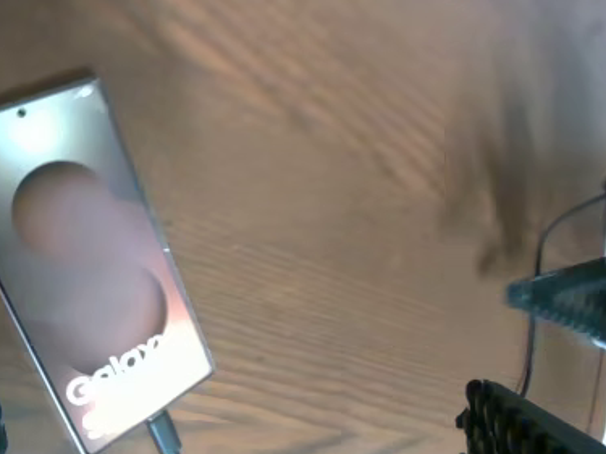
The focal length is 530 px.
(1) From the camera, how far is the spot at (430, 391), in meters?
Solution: 0.430
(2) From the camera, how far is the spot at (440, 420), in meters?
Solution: 0.441
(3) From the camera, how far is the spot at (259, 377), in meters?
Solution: 0.314
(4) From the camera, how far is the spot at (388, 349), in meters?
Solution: 0.394
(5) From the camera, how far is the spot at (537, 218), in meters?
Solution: 0.543
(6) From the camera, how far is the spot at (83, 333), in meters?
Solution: 0.233
